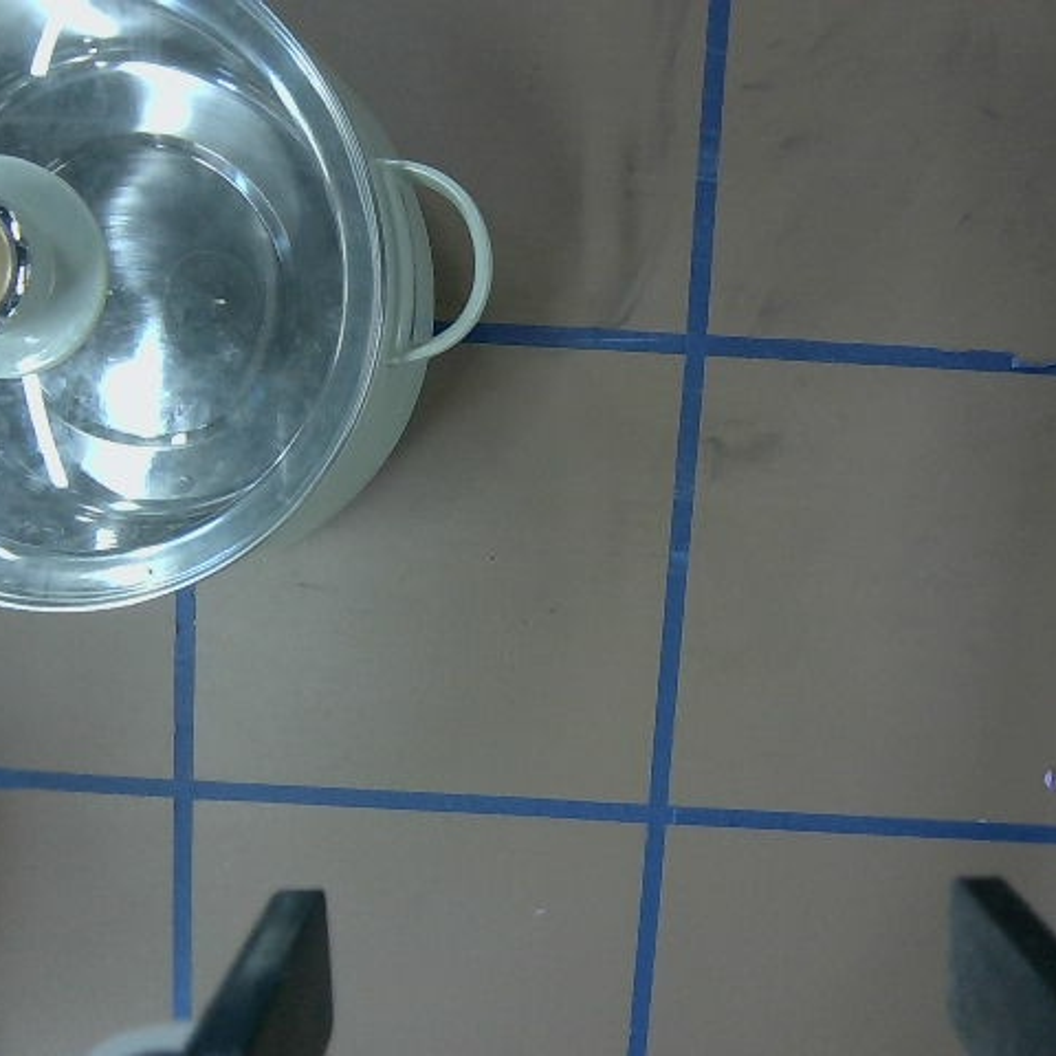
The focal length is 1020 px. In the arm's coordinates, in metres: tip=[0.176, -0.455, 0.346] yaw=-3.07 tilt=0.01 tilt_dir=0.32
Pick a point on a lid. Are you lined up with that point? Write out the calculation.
Lid: pixel (117, 430)
Where the gripper would land: (588, 578)
Offset right in the picture ≈ -0.182 m
Offset up in the picture ≈ 0.077 m
Picture right, in the arm's axes = (cos(yaw), sin(yaw)) = (cos(-3.07), sin(-3.07)) = (-0.997, -0.072)
Picture up, in the arm's axes = (-sin(yaw), cos(yaw)) = (0.072, -0.997)
Move = offset right * picture right + offset up * picture up = -0.182 * (-0.997, -0.072) + 0.077 * (0.072, -0.997) = (0.187, -0.064) m
Target = tip + move = (0.176, -0.455) + (0.187, -0.064) = (0.363, -0.519) m
Length of the move = sqrt(0.187^2 + (-0.064)^2) = 0.198 m
Lined up (within 0.02 m)? 0.198 >= 0.02, so no
